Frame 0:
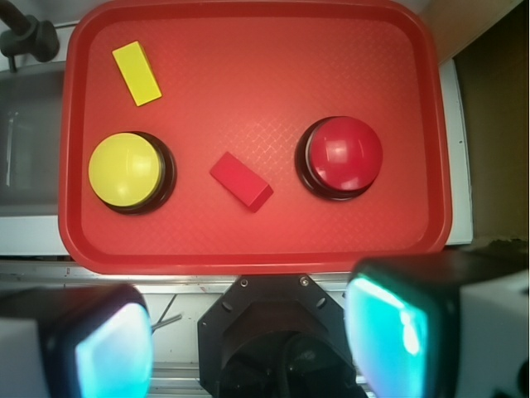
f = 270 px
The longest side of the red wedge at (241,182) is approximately 6.5 centimetres.
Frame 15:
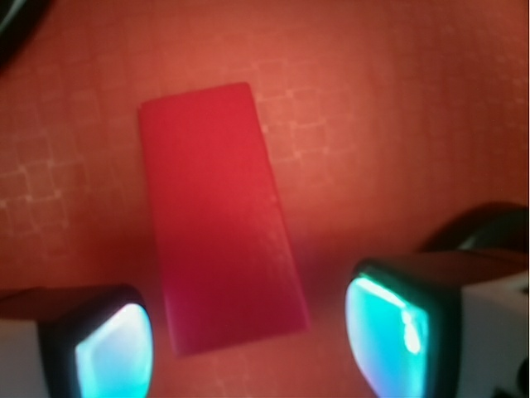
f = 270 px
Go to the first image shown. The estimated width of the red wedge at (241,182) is 3.1 centimetres.
